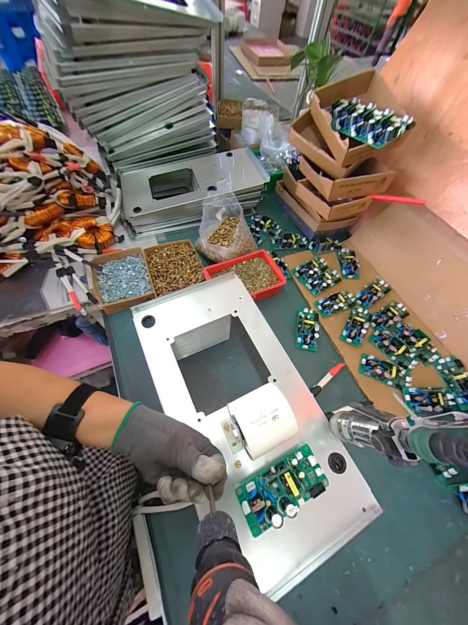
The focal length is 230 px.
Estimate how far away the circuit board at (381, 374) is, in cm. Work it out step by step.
Opposite edges: (359, 361), (409, 382)
Physical span ~ 13.1 cm
Span in pixels = sqrt((409 - 359)**2 + (382 - 361)**2) = 54 px
Depth = focal length * physical span / span in pixels = 230 * 13.1 / 54 = 55.8 cm
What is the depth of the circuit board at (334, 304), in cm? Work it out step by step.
Opposite edges: (318, 311), (354, 296)
Physical span ~ 11.1 cm
Span in pixels = sqrt((354 - 318)**2 + (311 - 296)**2) = 39 px
Depth = focal length * physical span / span in pixels = 230 * 11.1 / 39 = 65.5 cm
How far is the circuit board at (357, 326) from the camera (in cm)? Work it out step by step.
Opposite edges: (364, 309), (348, 344)
Physical span ~ 10.2 cm
Span in pixels = sqrt((364 - 348)**2 + (344 - 309)**2) = 38 px
Depth = focal length * physical span / span in pixels = 230 * 10.2 / 38 = 61.7 cm
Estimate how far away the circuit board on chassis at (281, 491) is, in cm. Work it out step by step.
Opposite edges: (245, 517), (322, 469)
Physical span ~ 11.9 cm
Span in pixels = sqrt((322 - 245)**2 + (517 - 469)**2) = 91 px
Depth = focal length * physical span / span in pixels = 230 * 11.9 / 91 = 30.1 cm
